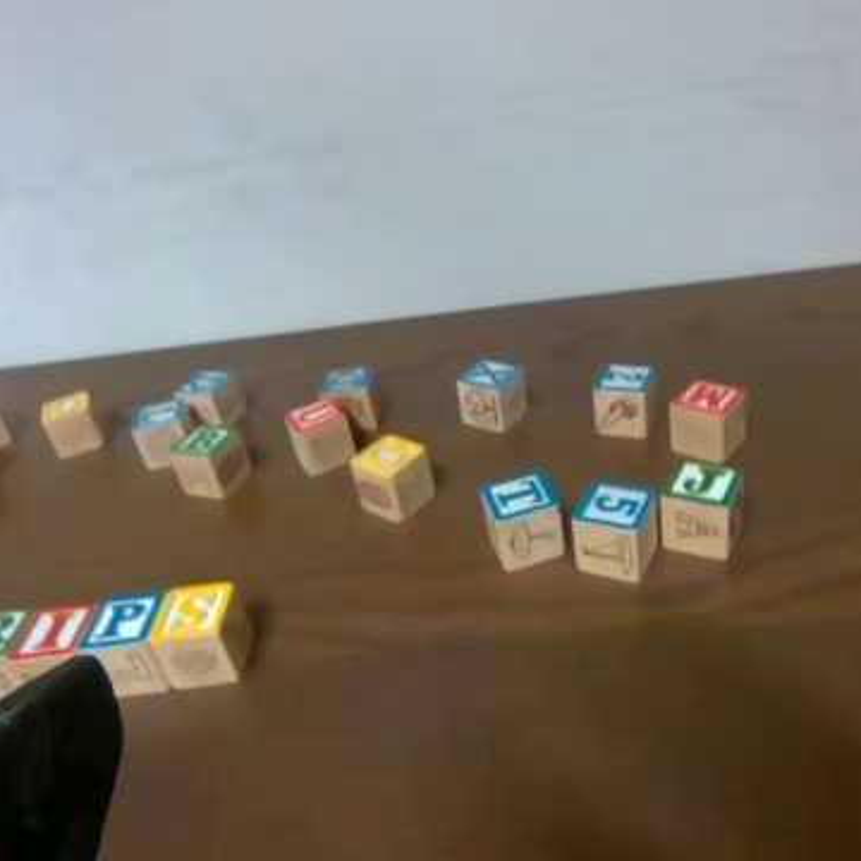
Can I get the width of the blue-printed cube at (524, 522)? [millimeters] Around 33mm, I'd say.
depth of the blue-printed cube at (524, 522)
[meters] The camera is 0.347m from the blue-printed cube at (524, 522).
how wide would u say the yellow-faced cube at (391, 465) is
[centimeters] It's about 3.8cm across.
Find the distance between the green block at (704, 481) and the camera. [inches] Around 13.5in.
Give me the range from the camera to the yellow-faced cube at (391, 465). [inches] About 15.4in.
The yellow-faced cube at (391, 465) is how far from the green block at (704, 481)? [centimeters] Looks like 15.3cm.
